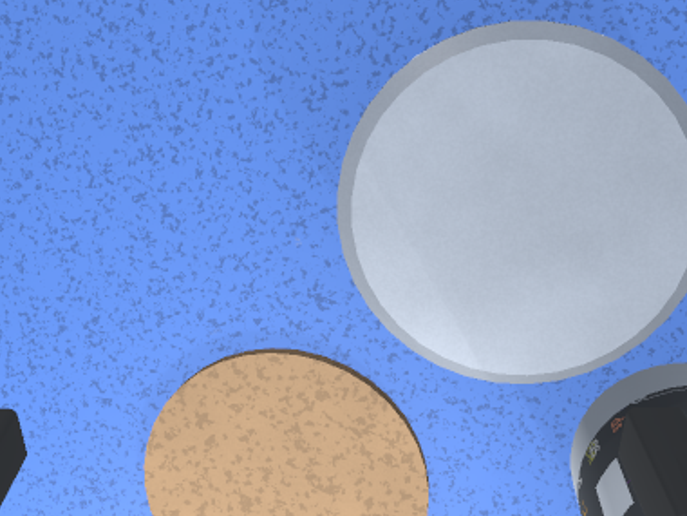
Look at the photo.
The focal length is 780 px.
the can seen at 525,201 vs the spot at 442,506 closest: The can seen at 525,201
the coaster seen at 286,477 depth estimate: 23.7 centimeters
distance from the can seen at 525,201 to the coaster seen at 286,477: 11.5 centimeters
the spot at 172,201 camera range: 22.5 centimeters
